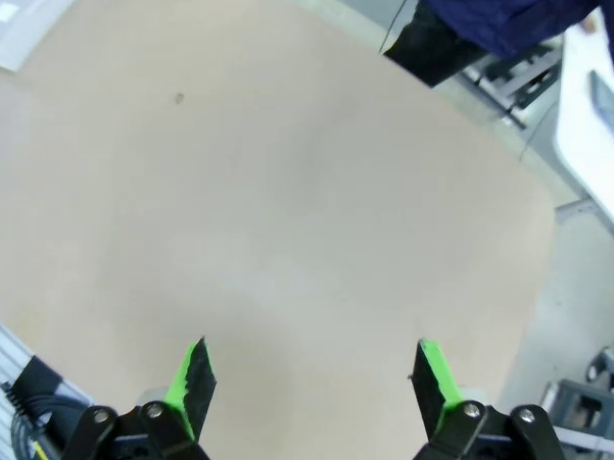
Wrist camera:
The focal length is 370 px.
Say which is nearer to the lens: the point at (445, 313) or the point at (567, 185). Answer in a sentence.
Comparing the point at (445, 313) with the point at (567, 185), the nearer to the camera is the point at (445, 313).
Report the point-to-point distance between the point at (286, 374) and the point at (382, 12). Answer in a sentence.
Between the point at (286, 374) and the point at (382, 12), the distance is 1.841 meters.
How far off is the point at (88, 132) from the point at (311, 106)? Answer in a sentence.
The real-world distance between the point at (311, 106) and the point at (88, 132) is approximately 0.287 meters.
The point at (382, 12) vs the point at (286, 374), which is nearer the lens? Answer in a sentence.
Between the point at (382, 12) and the point at (286, 374), the one more in the foreground is the point at (286, 374).
